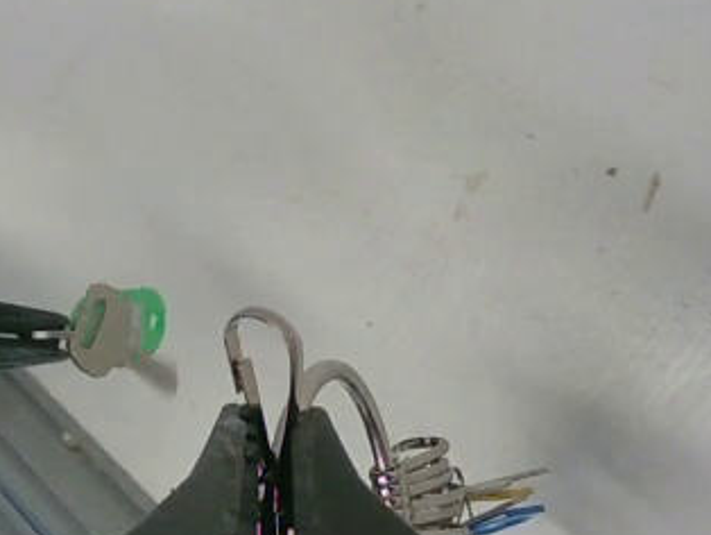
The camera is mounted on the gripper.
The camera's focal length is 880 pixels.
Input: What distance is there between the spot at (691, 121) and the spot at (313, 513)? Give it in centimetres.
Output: 28.1
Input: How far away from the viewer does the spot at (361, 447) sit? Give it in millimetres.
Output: 364
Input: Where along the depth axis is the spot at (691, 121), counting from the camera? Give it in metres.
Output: 0.332
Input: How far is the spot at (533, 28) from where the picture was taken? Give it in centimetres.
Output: 36.3
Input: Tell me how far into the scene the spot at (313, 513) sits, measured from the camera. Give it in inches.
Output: 3.7
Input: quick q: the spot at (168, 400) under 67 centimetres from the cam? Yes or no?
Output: Yes
